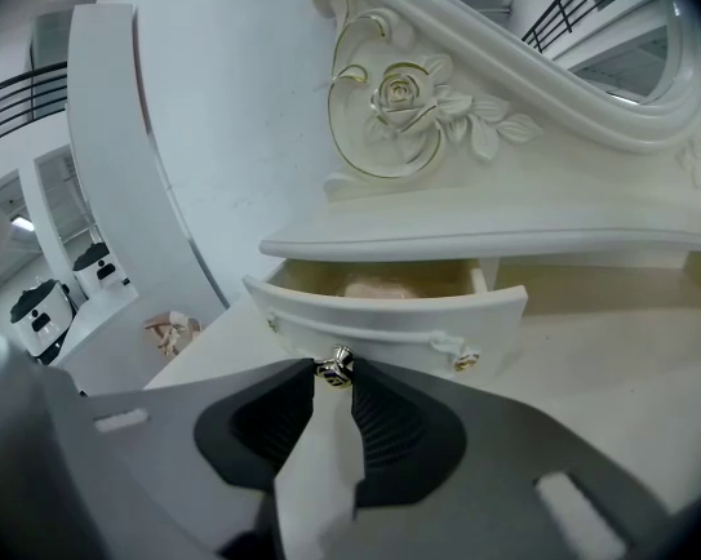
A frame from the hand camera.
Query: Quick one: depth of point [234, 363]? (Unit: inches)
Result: 6.7in.
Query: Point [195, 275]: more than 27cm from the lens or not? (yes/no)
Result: Yes.
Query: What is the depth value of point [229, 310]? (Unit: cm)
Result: 25.0cm.
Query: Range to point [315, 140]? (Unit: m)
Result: 0.256m.
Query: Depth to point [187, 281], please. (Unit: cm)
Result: 58.9cm.
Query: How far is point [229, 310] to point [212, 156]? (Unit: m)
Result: 0.381m.
